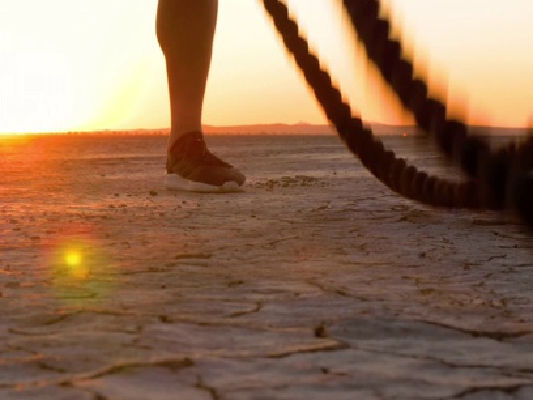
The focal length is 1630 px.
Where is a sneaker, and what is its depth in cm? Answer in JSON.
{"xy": [199, 167], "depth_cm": 445.1}
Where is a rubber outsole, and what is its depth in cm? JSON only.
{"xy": [199, 186], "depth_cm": 446.7}
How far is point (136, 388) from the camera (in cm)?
250.0
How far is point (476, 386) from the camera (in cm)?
251.4
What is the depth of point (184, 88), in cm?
438.6
